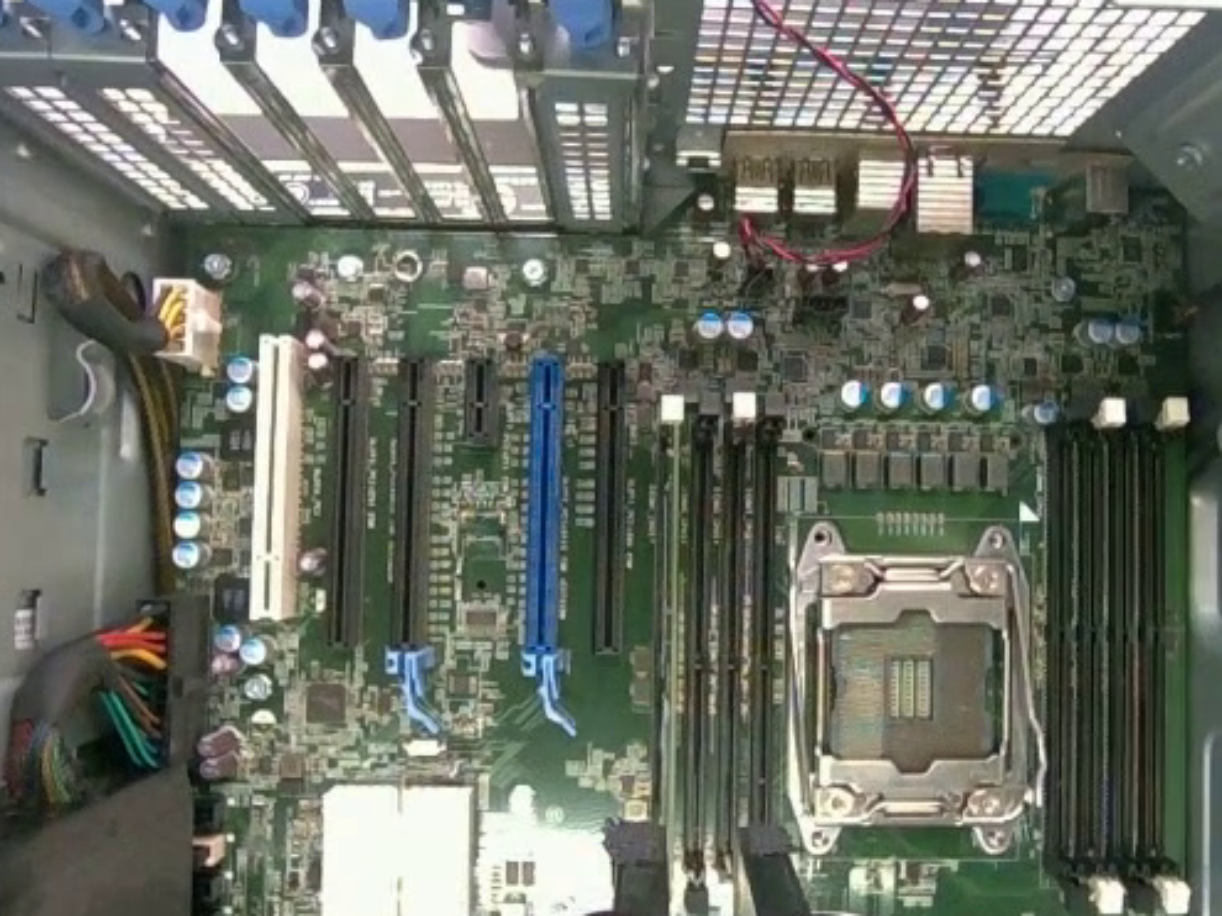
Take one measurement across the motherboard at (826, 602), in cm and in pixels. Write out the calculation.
True span ≈ 30.5 cm
Edges: (217, 615), (1184, 595)
Span in pixels = √((1184 − 217)² + (615 − 595)²) = 967 px
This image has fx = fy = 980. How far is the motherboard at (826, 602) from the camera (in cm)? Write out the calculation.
Depth = focal length × true span / span in pixels = 980 × 30.5 / 967 = 30.9 cm
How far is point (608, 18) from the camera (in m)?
0.195
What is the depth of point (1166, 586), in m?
0.310
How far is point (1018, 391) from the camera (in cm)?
31.3
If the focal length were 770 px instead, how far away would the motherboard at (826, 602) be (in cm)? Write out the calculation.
Depth = focal length × true span / span in pixels = 770 × 30.5 / 967 = 24.3 cm
